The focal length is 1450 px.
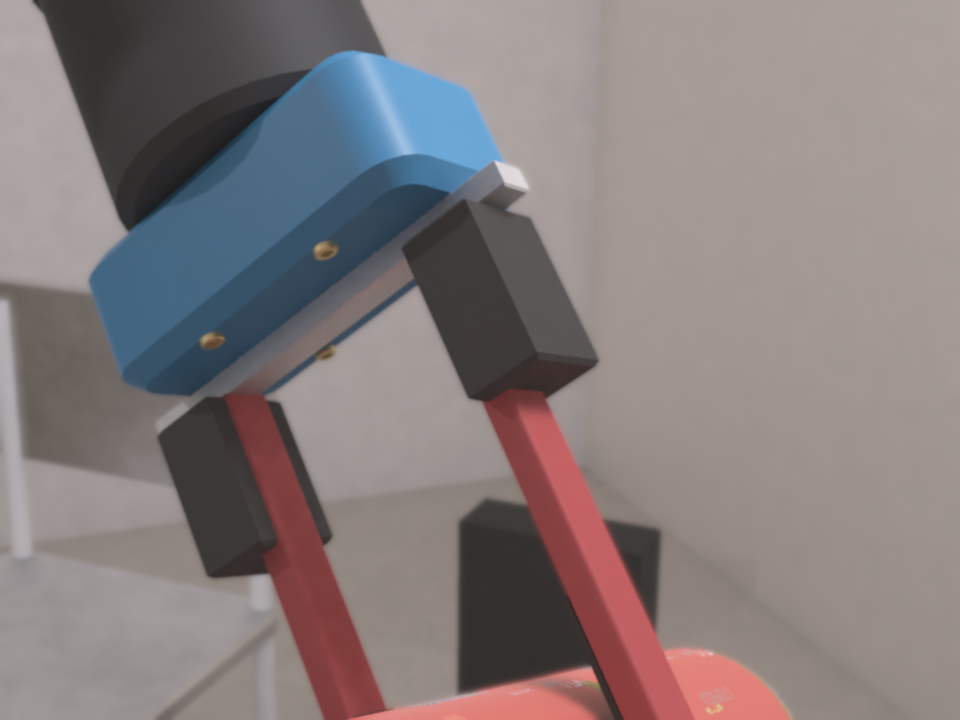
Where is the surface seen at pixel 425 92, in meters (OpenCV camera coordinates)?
(-0.011, -0.053, 0.287)

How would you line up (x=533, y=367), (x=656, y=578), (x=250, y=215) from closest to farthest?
(x=533, y=367), (x=250, y=215), (x=656, y=578)

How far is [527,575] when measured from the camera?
5.141ft

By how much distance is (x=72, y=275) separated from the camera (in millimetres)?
3012

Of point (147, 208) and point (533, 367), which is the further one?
point (147, 208)

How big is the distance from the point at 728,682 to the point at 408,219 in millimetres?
115

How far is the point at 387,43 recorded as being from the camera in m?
3.130

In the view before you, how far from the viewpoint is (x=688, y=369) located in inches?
121.30

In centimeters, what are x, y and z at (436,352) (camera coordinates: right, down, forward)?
(-10.2, -1.8, 337.6)

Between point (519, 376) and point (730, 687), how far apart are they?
84mm

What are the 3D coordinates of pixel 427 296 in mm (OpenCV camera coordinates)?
(-10, -12, 273)

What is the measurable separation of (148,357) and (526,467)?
87mm

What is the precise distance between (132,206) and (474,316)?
8.3 centimetres

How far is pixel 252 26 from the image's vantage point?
28.8 cm

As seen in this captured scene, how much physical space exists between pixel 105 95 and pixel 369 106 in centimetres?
6.2

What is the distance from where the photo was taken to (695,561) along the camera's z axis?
10.104 ft

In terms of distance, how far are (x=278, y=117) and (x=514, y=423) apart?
0.076 metres

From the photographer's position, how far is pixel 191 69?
0.936ft

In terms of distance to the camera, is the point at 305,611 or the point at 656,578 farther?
the point at 656,578

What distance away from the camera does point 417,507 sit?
3.347 metres

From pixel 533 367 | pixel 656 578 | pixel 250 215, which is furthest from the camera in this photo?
pixel 656 578

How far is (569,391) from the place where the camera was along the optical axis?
354.1 centimetres
